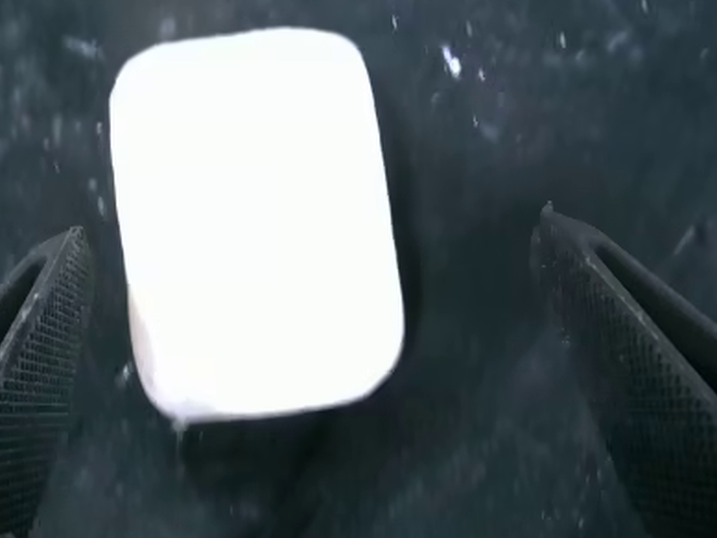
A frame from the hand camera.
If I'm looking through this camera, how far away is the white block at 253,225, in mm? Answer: Close to 131 mm.
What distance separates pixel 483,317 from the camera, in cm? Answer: Estimated at 16.0 cm.
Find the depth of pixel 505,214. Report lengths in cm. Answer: About 16.5 cm.
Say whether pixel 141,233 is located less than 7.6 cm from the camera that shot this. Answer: no
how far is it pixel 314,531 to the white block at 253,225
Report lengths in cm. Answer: About 7.6 cm apart.
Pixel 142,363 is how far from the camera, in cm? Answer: About 12.5 cm.
